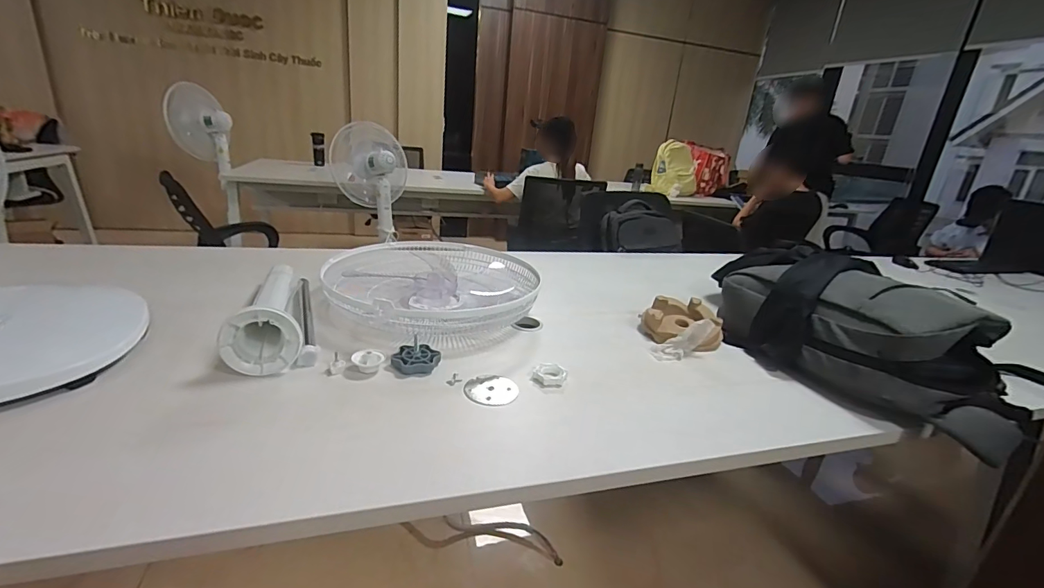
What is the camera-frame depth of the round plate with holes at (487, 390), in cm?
70.9
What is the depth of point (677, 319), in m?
0.923
